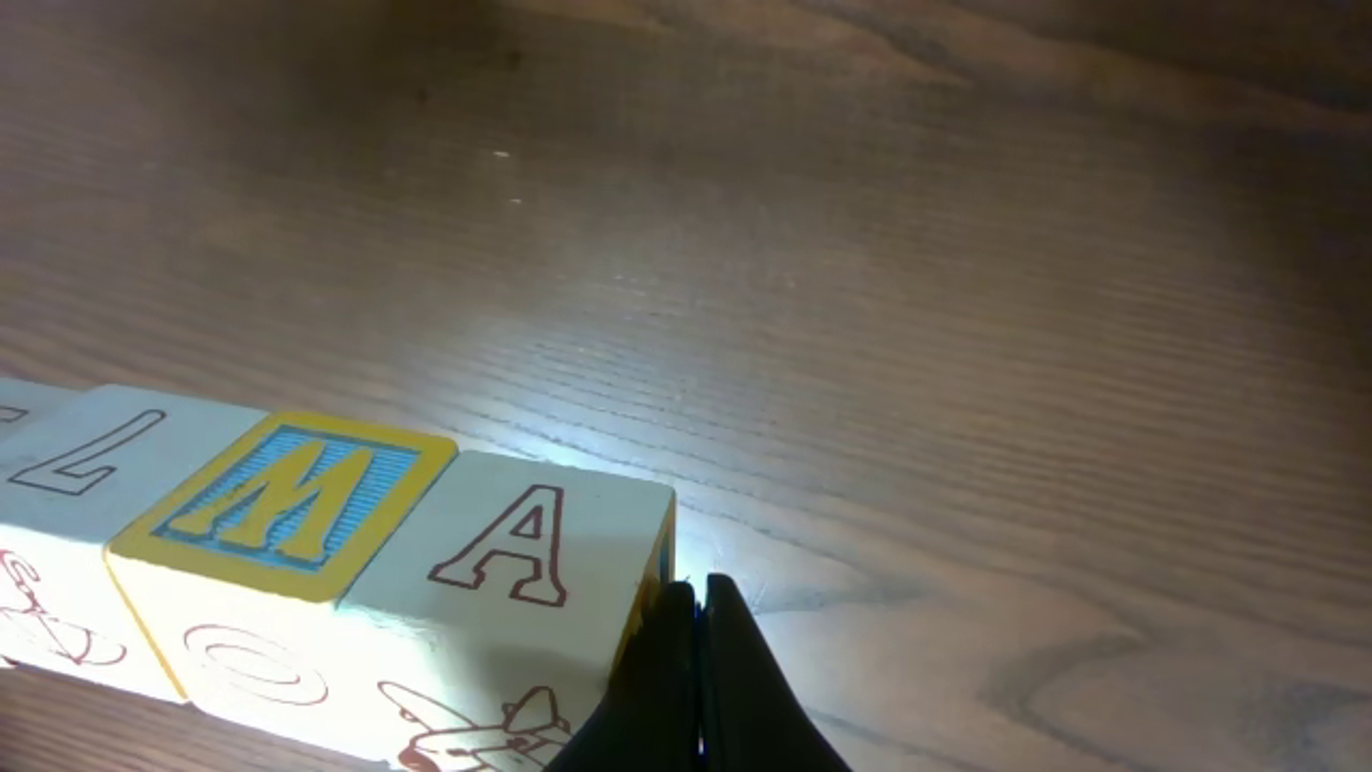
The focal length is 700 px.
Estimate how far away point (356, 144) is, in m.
0.264
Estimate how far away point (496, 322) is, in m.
0.266
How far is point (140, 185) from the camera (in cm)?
27.6
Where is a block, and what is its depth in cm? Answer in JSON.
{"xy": [241, 558], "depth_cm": 8.8}
